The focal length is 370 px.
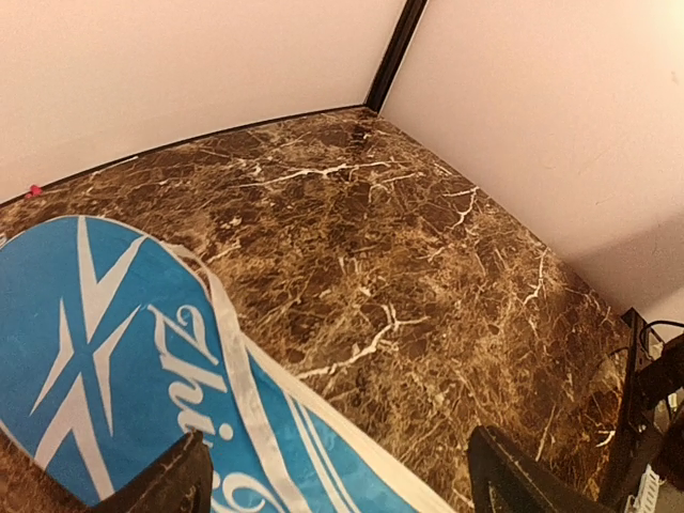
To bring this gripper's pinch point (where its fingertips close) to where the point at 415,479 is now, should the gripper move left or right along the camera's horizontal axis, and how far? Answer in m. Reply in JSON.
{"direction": "right", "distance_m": 0.061}

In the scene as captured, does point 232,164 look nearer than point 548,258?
Yes

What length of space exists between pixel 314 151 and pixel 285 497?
1.560ft

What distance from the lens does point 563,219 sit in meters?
0.619

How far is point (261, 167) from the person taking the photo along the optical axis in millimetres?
486

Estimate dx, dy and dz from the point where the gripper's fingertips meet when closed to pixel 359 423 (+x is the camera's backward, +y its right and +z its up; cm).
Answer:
(-19.8, 2.0, -8.7)

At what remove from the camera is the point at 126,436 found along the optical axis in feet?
0.661

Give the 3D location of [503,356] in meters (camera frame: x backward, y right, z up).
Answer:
(-0.388, 0.200, -0.116)

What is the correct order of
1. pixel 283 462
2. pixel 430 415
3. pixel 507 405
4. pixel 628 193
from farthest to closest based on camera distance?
pixel 628 193 > pixel 507 405 > pixel 430 415 > pixel 283 462

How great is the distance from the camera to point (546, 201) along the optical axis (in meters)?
0.631

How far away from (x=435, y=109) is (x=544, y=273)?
41.2cm

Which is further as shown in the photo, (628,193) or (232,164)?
(628,193)

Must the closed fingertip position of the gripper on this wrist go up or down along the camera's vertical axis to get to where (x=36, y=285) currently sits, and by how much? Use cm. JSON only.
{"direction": "up", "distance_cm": 2.9}

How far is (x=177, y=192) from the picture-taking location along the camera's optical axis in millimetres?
407

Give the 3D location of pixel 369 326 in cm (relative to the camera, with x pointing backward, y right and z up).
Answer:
(-36.3, 3.6, -6.9)

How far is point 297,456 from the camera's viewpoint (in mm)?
232

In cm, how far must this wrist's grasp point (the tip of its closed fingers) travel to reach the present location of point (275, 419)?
17.3

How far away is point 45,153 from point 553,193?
82.8cm

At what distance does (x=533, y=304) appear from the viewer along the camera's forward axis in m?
0.468

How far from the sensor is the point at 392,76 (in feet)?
2.460

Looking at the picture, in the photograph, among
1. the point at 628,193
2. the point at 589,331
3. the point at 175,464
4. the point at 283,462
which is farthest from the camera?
the point at 628,193

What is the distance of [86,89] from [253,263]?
0.298 metres

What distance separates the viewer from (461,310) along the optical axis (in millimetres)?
417

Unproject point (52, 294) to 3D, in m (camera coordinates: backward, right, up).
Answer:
(-0.249, -0.239, -0.031)

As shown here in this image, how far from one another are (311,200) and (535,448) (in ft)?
1.313

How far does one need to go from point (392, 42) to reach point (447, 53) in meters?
0.124

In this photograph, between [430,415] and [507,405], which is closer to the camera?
[430,415]
